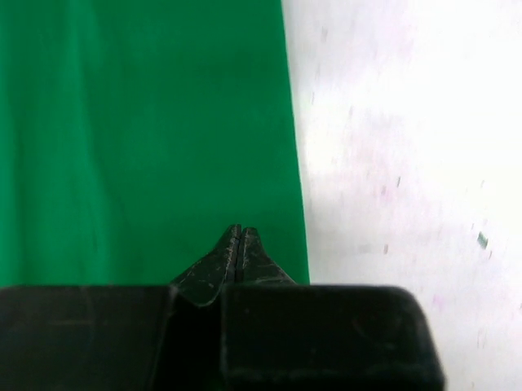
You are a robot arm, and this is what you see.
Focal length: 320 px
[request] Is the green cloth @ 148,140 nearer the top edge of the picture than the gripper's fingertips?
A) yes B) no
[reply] A
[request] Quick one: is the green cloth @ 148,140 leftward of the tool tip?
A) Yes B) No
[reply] A
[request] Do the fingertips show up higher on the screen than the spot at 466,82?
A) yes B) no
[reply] B
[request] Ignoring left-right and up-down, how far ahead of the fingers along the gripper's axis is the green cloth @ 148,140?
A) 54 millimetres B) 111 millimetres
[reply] A
